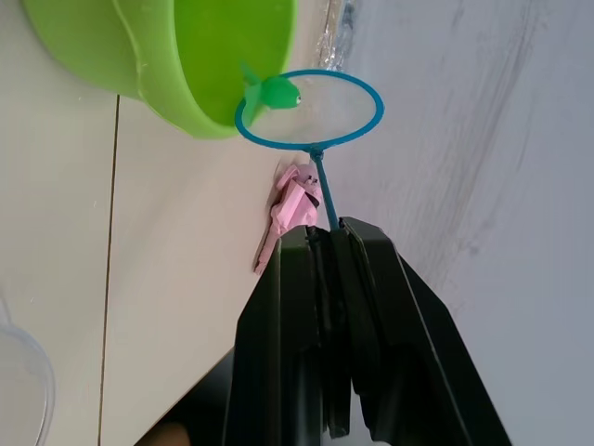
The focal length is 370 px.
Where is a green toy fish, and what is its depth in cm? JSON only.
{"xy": [270, 92], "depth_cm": 19.5}
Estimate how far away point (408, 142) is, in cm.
65.2
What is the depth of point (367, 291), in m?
0.065
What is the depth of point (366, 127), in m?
0.183
